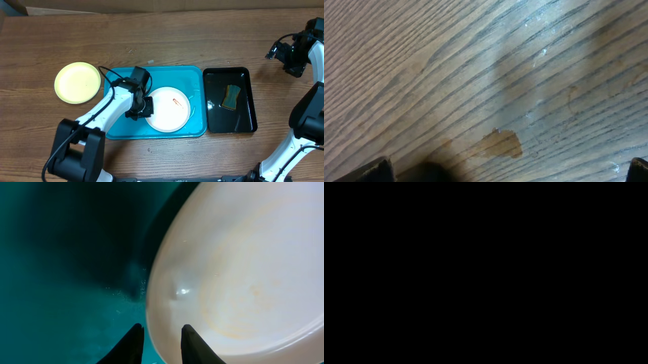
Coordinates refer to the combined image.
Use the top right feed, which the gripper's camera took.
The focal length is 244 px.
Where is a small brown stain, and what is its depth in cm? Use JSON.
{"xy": [501, 144], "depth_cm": 18.8}
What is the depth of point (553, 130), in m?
0.174
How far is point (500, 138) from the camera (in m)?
0.186
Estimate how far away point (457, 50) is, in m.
0.178
